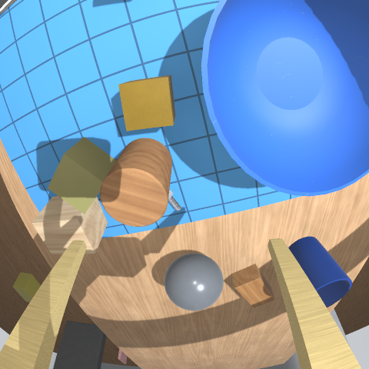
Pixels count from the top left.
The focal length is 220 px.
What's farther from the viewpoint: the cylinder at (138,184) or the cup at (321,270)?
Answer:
cup
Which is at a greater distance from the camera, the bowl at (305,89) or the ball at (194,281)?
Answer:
ball
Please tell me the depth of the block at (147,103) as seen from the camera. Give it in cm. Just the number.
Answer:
14
